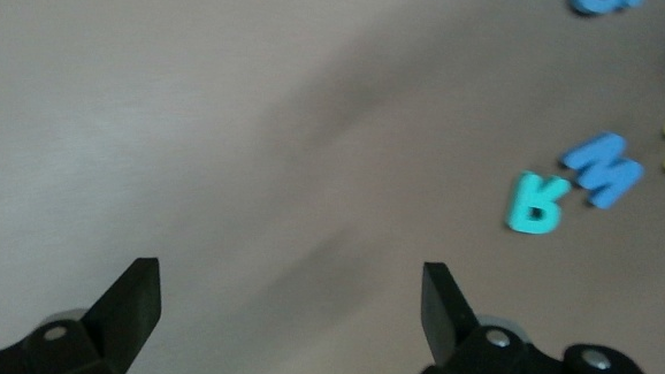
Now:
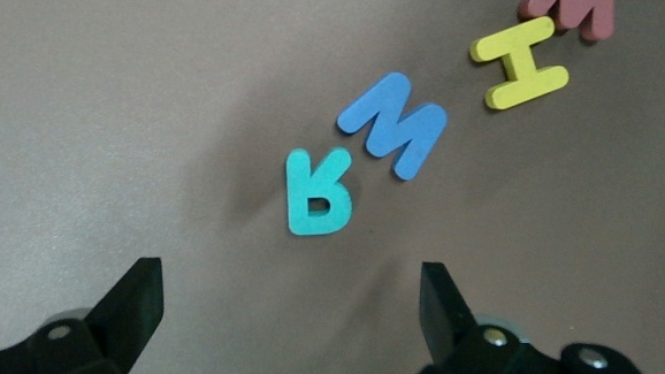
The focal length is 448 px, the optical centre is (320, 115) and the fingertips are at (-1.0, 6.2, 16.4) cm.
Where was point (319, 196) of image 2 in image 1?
[538, 207]
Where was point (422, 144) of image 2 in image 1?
[620, 187]
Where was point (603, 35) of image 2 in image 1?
out of view
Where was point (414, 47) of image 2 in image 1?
[632, 119]
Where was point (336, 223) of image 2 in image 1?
[545, 228]
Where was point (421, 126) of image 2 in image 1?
[622, 174]
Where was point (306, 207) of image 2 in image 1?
[526, 213]
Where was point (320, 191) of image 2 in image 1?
[540, 204]
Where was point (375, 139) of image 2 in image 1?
[588, 177]
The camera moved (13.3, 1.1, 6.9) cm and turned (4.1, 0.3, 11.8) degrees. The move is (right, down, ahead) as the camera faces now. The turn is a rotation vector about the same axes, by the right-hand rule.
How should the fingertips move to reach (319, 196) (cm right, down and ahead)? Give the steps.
In image 1: (538, 207)
Lens distortion: small
With the camera's turn undone = (538, 207) rotated by (-4.1, -0.3, -11.8) degrees = (556, 193)
Disparity in x = 556 − 319 = 237 px
Pixels from centre = 556 − 320 = 236 px
Depth = (focal length × move right − pixels from centre × move ahead) / disparity = (448 × 13.3 − 236 × 6.9) / 237 = (5958.4 − 1628.4) / 237 = 4330 / 237 = 18.3 cm
Right of the camera = (x − centre x) × depth / focal length = (319 − 320) × 18.3 / 448 = 0.0 cm
Down from the camera = (y − centre y) × depth / focal length = (196 − 115) × 18.3 / 448 = 3.3 cm
From the fingertips = (right, down, depth) − fingertips = (0.0, 3.3, 18.3) − (-1.0, 6.2, 16.4) = (1.0, -2.9, 1.9) cm
Between the fingers? no
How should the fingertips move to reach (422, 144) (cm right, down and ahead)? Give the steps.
In image 1: (620, 187)
Lens distortion: small
With the camera's turn undone = (620, 187) rotated by (-4.1, -0.3, -11.8) degrees = (631, 156)
Disparity in x = 631 − 422 = 209 px
Pixels from centre = 631 − 320 = 311 px
Depth = (focal length × move right − pixels from centre × move ahead) / disparity = (448 × 13.3 − 311 × 6.9) / 209 = (5958.4 − 2145.9) / 209 = 3812.5 / 209 = 18.2 cm
Right of the camera = (x − centre x) × depth / focal length = (422 − 320) × 18.2 / 448 = 4.1 cm
Down from the camera = (y − centre y) × depth / focal length = (144 − 115) × 18.2 / 448 = 1.2 cm
From the fingertips = (right, down, depth) − fingertips = (4.1, 1.2, 18.2) − (-1.0, 6.2, 16.4) = (5.1, -5.0, 1.8) cm
Between the fingers? no
